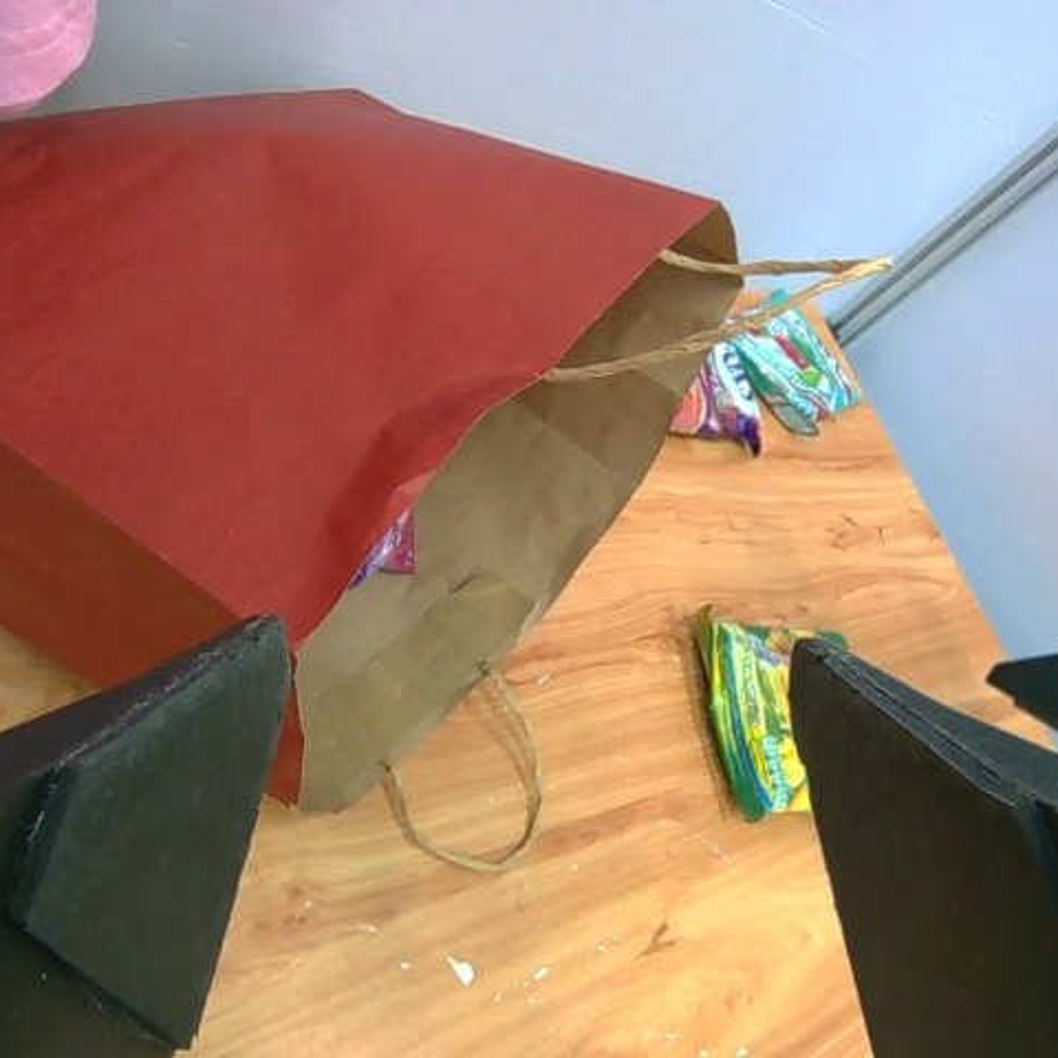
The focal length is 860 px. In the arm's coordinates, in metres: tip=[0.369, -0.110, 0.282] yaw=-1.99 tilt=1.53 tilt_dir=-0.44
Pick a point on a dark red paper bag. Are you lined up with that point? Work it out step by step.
Dark red paper bag: at (155, 353)
Going straight down, the gripper lands at: (190, 935)
Offset right in the image ≈ -0.080 m
Offset up in the image ≈ 0.126 m
Image right, in the arm's axes = (cos(yaw), sin(yaw)) = (cos(-1.99), sin(-1.99)) = (-0.407, -0.913)
Image up, in the arm's axes = (-sin(yaw), cos(yaw)) = (0.913, -0.407)
Move = offset right × image right + offset up × image up = -0.080 × (-0.407, -0.913) + 0.126 × (0.913, -0.407) = (0.148, 0.022) m
New position = tip + move = (0.369, -0.110) + (0.148, 0.022) = (0.517, -0.088) m
Length of the move = √(0.148² + 0.022²) = 0.150 m
Lined up (within 0.02 m)? 0.150 ≥ 0.02, so no
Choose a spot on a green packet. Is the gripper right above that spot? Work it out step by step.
Green packet: at (741, 655)
Going straight down, the gripper lands at: (190, 935)
Offset right in the image ≈ 0.284 m
Offset up in the image ≈ 0.199 m
Image right, in the arm's axes = (cos(yaw), sin(yaw)) = (cos(-1.99), sin(-1.99)) = (-0.407, -0.913)
Image up, in the arm's axes = (-sin(yaw), cos(yaw)) = (0.913, -0.407)
Move = offset right × image right + offset up × image up = 0.284 × (-0.407, -0.913) + 0.199 × (0.913, -0.407) = (0.066, -0.340) m
New position = tip + move = (0.369, -0.110) + (0.066, -0.340) = (0.435, -0.450) m
Length of the move = √(0.066² + (-0.340)²) = 0.346 m
Lined up (within 0.02 m)? 0.346 ≥ 0.02, so no
